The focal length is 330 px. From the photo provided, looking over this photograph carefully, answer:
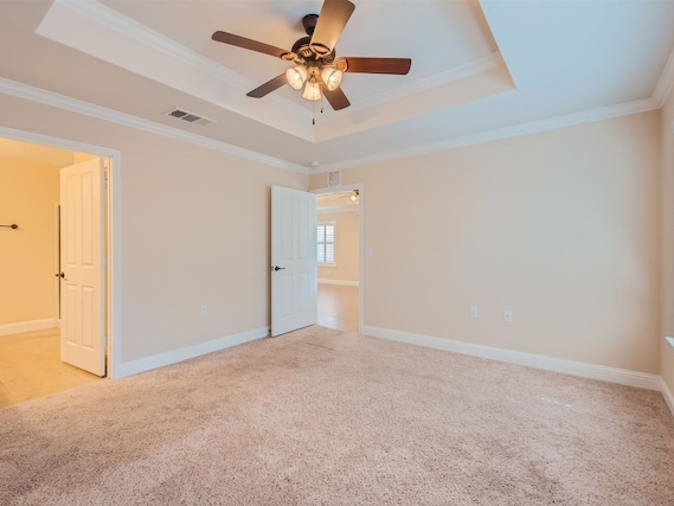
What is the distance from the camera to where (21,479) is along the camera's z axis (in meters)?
1.76

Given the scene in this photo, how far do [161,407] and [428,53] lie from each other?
3.55 meters

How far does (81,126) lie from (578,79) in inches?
165

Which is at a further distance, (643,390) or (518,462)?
(643,390)

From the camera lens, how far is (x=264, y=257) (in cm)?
467

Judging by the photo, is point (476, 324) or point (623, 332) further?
point (476, 324)

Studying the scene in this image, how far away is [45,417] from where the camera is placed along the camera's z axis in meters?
2.40

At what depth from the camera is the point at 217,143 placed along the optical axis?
395cm

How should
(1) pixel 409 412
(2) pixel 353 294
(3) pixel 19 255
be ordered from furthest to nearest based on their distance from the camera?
(2) pixel 353 294
(3) pixel 19 255
(1) pixel 409 412

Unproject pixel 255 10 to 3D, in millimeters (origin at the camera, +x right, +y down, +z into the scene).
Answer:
(-549, -1625, 2203)

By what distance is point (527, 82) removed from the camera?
104 inches

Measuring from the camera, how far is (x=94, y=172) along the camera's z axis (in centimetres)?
319

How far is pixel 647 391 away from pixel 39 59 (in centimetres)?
538

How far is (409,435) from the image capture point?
2213mm

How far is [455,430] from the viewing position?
2.28 meters

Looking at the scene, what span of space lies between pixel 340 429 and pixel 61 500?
5.06 ft

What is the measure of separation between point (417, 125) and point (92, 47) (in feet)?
9.14

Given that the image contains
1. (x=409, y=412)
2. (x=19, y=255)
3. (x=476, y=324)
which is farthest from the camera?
(x=19, y=255)

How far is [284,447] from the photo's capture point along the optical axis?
206 cm

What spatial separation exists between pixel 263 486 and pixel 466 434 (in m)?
1.35

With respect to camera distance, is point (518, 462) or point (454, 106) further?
point (454, 106)

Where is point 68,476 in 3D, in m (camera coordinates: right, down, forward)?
(-1.47, 1.22, 1.78)

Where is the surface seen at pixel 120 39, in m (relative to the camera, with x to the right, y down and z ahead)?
(-1.52, -1.49, 2.29)
